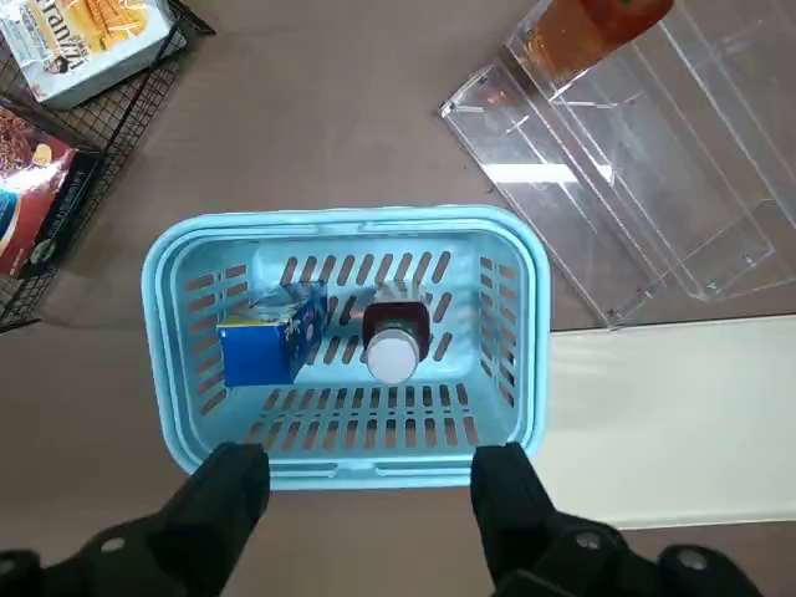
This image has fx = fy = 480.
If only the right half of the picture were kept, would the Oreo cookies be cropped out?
Yes

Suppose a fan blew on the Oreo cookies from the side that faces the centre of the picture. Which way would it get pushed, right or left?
Left

